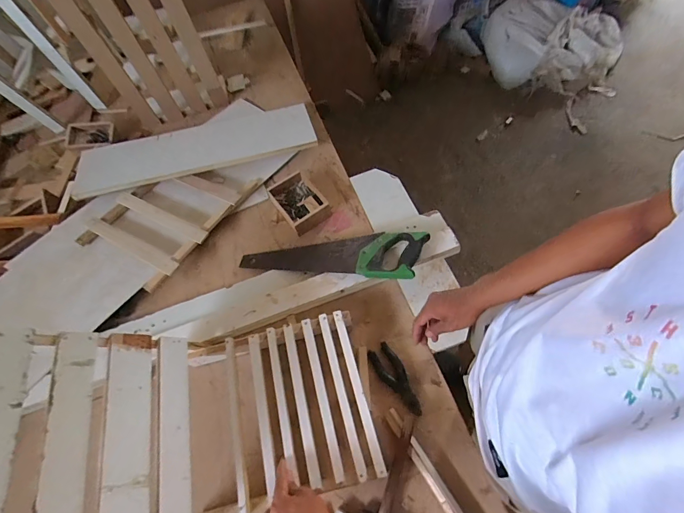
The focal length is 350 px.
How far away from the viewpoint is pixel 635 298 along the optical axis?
279mm

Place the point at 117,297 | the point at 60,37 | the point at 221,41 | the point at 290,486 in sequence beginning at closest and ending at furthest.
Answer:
the point at 290,486 < the point at 117,297 < the point at 60,37 < the point at 221,41

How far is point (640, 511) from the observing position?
236mm

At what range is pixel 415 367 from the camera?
0.694 metres

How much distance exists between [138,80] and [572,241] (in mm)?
1163

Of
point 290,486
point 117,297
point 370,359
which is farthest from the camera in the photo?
point 117,297

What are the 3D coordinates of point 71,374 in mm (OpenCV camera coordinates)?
(-406, 177, 525)

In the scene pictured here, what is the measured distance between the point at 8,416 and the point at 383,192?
2.600 feet

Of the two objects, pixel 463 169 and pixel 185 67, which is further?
pixel 463 169

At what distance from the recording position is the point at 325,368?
670 millimetres

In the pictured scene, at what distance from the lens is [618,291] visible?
305 millimetres

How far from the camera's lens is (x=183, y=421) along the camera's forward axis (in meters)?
0.610

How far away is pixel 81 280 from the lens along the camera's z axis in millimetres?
821

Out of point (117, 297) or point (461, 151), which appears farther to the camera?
point (461, 151)

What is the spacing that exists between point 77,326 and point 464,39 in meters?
2.185

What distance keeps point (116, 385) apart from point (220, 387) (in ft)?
0.681

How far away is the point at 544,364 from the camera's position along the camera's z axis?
374 millimetres

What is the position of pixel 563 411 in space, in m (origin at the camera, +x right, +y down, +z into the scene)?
(0.221, 0.154, 0.349)

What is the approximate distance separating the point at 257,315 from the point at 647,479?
641mm

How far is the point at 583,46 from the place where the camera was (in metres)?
1.796

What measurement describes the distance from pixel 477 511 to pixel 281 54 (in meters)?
1.345

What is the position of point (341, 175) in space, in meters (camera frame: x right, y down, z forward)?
(-0.001, -0.216, 0.927)

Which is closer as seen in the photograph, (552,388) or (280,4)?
(552,388)
